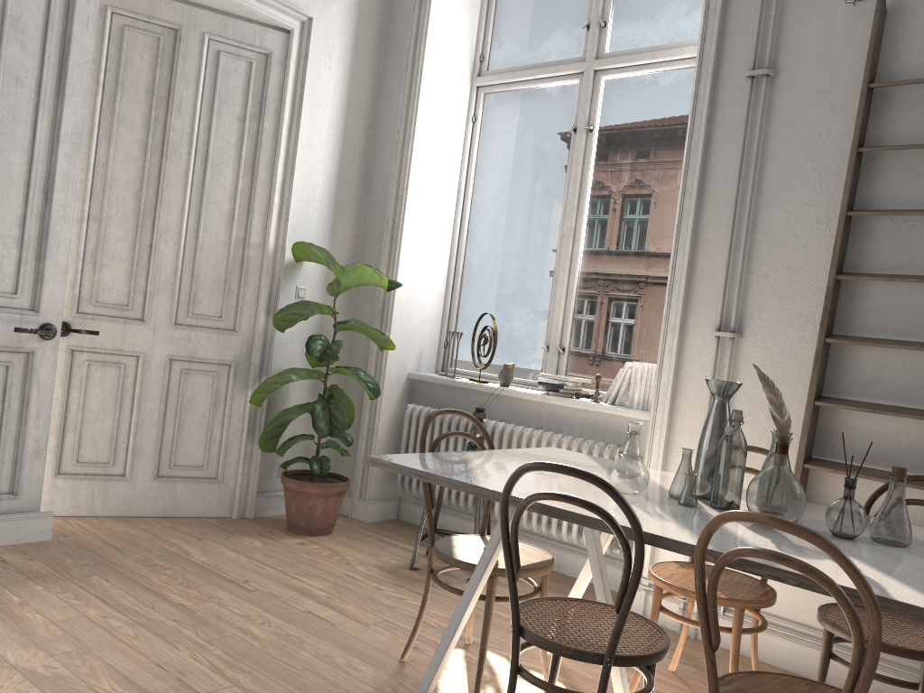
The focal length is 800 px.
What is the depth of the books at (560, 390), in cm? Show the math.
Endpoints: (538, 388), (580, 390)
Actual size ≈ 23.4 cm
Size in the image = √((580 - 538)² + (390 - 388)²) = 42 px
Distance = focal length · actual size / size in the image = 800 · 23.4 / 42 = 445.7 cm
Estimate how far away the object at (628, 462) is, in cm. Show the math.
Endpoints: (628, 421), (628, 493)
Actual size ≈ 22.6 cm
Size in the image = 493 - 421 = 72 px
Distance = focal length · actual size / size in the image = 800 · 22.6 / 72 = 251.1 cm
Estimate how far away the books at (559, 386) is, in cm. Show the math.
Endpoints: (538, 384), (581, 387)
Actual size ≈ 24.5 cm
Size in the image = √((581 - 538)² + (387 - 384)²) = 43 px
Distance = focal length · actual size / size in the image = 800 · 24.5 / 43 = 455.8 cm
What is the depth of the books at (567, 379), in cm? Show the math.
Endpoints: (538, 376), (590, 383)
Actual size ≈ 29.4 cm
Size in the image = √((590 - 538)² + (383 - 376)²) = 52 px
Distance = focal length · actual size / size in the image = 800 · 29.4 / 52 = 452.3 cm
